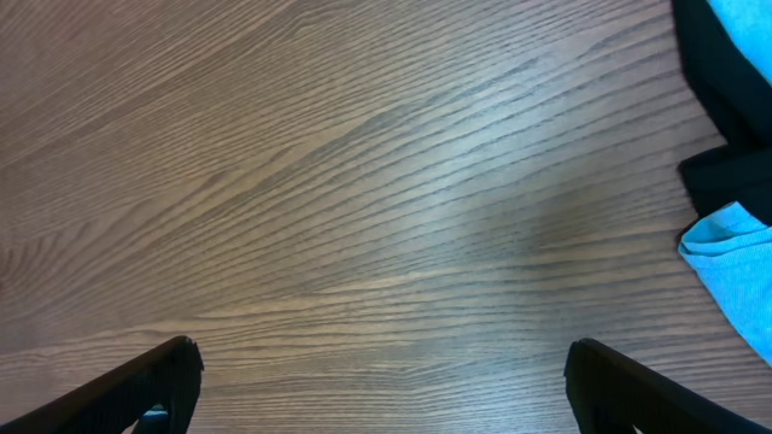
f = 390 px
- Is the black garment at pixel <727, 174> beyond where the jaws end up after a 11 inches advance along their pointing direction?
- no
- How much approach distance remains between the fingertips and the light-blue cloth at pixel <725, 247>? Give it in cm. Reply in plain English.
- The remaining forward travel before the fingers are even with the light-blue cloth at pixel <725, 247> is 10.9 centimetres.
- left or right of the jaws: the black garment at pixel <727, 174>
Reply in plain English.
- The black garment at pixel <727, 174> is positioned to the gripper's right.
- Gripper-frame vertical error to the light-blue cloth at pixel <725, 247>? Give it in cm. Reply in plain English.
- The gripper's vertical error to the light-blue cloth at pixel <725, 247>, expressed in its own frame, is 3.0 centimetres down.
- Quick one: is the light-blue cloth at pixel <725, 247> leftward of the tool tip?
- no
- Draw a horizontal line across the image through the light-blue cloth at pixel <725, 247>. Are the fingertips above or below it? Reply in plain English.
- The fingertips appear below the light-blue cloth at pixel <725, 247> in the image.
